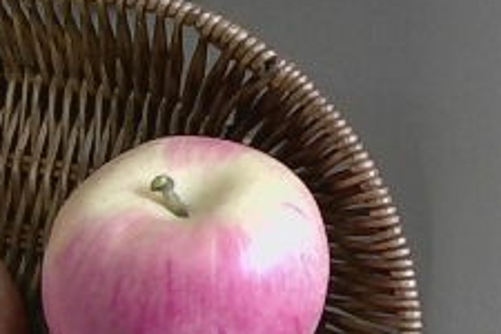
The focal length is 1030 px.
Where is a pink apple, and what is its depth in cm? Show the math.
Pixel: (188, 257)
Edge pixels: (43, 281), (326, 281)
Size in pixels = 326 - 43 = 283 px
Actual size ~ 7.9 cm
Distance from the camera = focal length * actual size / size in pixels = 1030 * 7.9 / 283 = 28.8 cm
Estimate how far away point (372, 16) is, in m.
0.359
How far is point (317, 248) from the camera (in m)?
0.296
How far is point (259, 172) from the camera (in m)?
0.304
